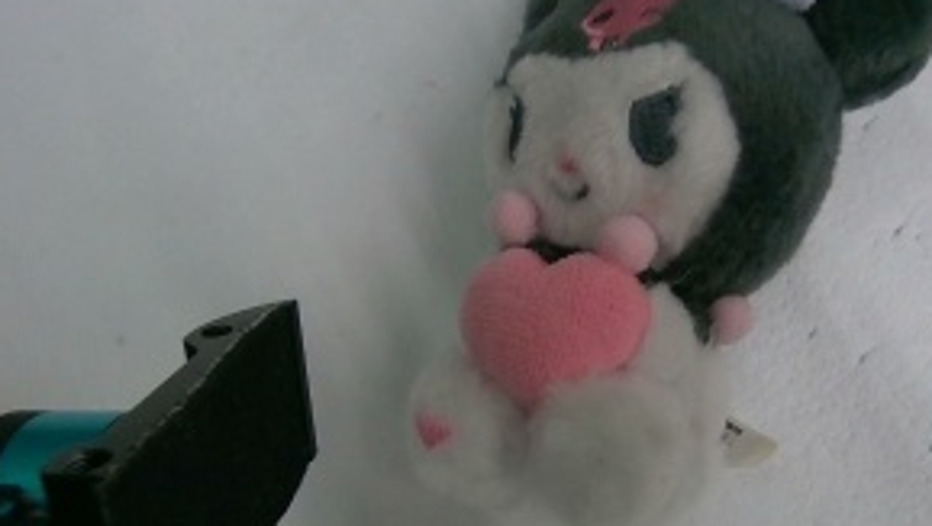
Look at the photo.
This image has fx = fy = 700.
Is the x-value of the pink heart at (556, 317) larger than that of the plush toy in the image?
No

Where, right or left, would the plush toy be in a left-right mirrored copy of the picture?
Left

